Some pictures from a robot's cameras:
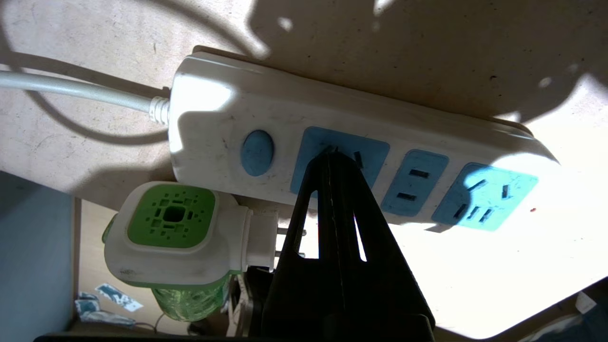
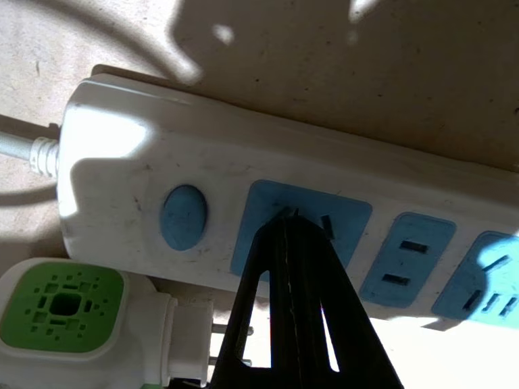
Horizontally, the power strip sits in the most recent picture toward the right.
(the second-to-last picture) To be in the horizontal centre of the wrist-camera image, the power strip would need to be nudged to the left.
